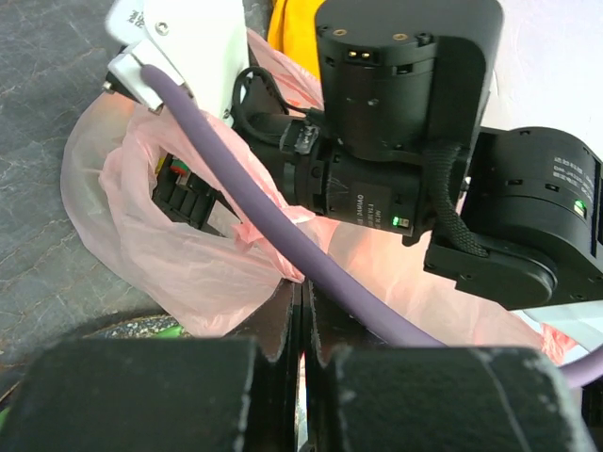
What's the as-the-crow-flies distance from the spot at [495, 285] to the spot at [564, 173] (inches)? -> 2.3 in
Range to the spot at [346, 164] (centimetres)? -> 19.0 cm
